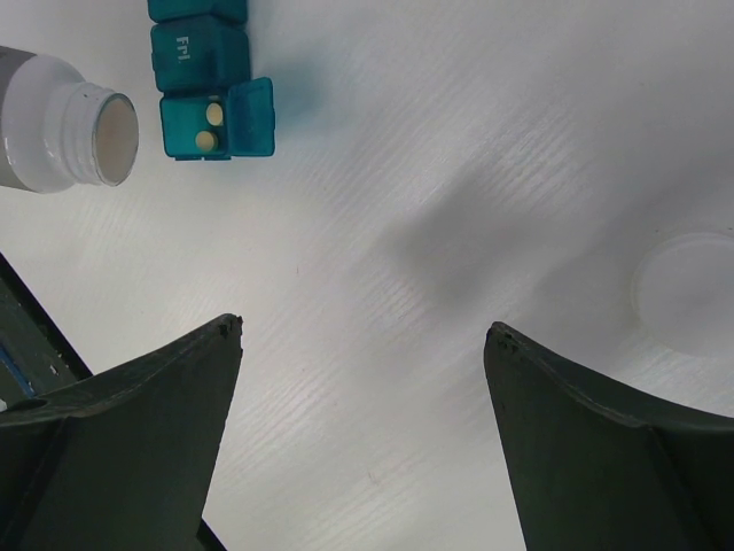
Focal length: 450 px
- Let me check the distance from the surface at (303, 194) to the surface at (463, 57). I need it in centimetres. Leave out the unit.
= 9.1
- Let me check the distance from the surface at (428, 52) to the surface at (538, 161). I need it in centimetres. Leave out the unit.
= 6.0
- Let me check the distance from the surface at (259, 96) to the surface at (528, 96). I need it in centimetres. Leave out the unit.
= 9.9
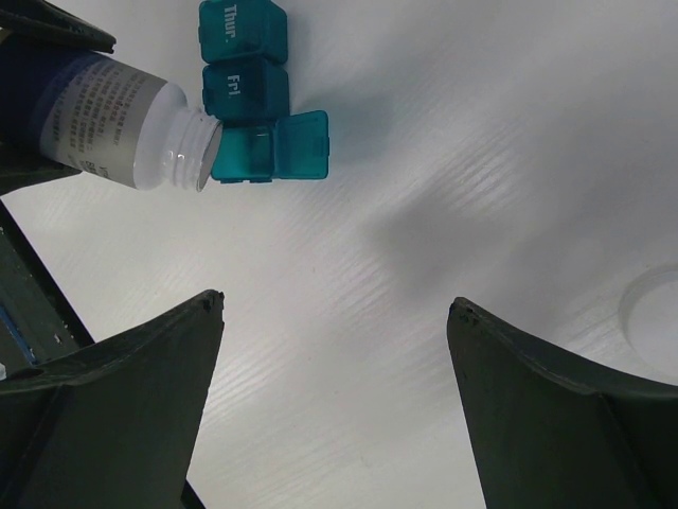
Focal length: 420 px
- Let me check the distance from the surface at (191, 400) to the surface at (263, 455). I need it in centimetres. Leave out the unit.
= 17.2
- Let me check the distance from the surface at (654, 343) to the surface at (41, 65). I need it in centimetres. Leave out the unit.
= 26.8
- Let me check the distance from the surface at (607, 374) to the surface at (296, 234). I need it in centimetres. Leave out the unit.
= 17.1
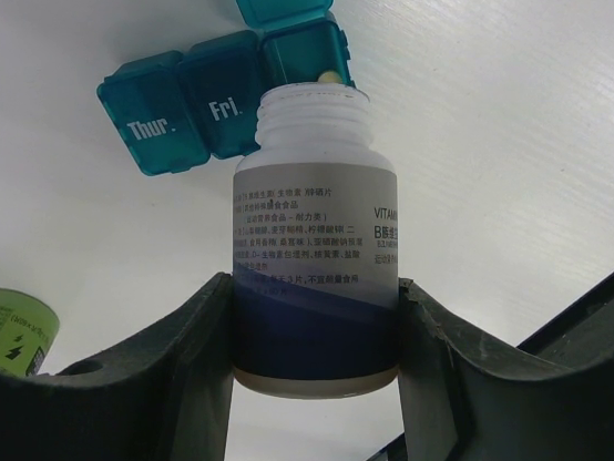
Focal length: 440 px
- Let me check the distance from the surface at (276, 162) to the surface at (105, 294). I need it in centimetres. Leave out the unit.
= 17.8
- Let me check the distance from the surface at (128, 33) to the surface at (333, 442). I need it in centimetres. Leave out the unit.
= 34.6
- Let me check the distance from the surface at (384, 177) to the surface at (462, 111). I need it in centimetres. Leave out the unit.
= 8.4
